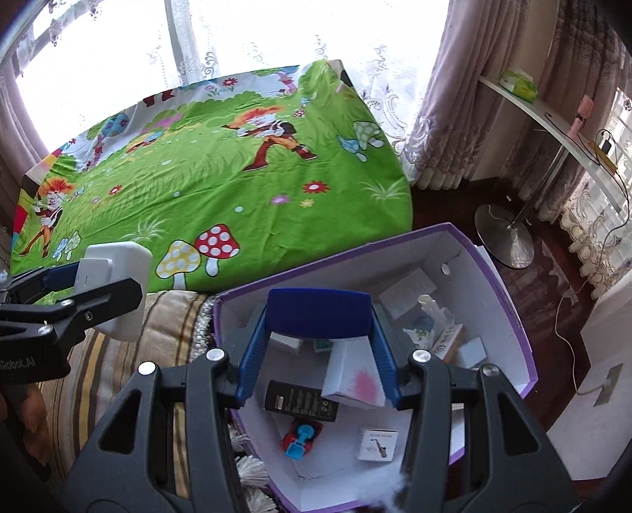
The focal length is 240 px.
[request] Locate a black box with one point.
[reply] 302,401
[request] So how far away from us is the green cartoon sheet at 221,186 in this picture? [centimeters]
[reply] 33.2 centimetres
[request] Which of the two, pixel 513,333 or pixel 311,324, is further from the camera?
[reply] pixel 513,333
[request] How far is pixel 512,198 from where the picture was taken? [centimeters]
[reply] 118.8 centimetres
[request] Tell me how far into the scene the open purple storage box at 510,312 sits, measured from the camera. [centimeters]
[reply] 21.3 centimetres
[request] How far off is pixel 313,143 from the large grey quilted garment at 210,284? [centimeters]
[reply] not in the image
